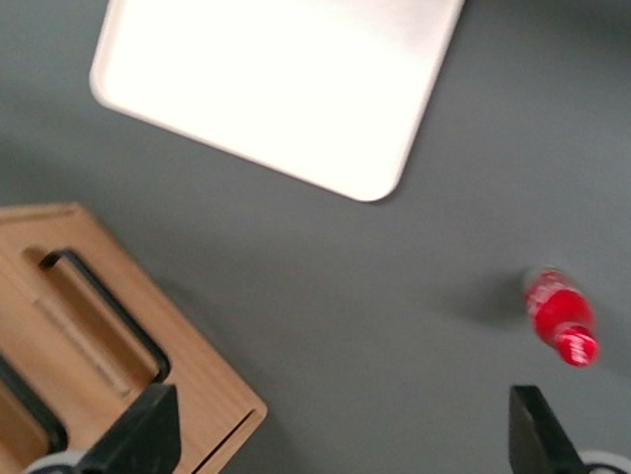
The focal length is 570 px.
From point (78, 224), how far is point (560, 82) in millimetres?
561

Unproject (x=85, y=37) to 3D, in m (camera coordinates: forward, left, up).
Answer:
(0.680, 0.271, 0.237)

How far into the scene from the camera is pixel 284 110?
627 millimetres

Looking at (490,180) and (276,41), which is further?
(276,41)

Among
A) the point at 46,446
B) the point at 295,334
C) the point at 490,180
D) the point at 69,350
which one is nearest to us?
the point at 46,446

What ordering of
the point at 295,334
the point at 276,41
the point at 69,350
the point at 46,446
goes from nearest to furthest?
the point at 46,446, the point at 69,350, the point at 276,41, the point at 295,334

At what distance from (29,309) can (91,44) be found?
0.326 m

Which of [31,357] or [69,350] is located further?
[69,350]

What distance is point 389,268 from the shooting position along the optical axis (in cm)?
62.2

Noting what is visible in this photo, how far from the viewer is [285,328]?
66.5cm

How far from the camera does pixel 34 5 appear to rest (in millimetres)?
693

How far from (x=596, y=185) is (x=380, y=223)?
0.230m

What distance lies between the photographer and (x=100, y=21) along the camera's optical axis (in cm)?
67.3

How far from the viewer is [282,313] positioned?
66.4 cm

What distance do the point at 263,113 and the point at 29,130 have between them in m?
0.304

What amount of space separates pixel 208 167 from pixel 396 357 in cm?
30.5

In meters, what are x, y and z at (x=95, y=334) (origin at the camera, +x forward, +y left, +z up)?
(0.570, 0.210, -0.092)

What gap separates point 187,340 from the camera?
0.671 m

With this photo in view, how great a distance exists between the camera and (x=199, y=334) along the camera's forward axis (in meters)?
0.695

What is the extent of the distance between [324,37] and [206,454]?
1.441 ft

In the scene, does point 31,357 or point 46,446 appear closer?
point 46,446

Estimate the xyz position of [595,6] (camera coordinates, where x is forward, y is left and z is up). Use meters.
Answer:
(0.527, -0.281, 0.232)

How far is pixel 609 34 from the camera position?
0.527m
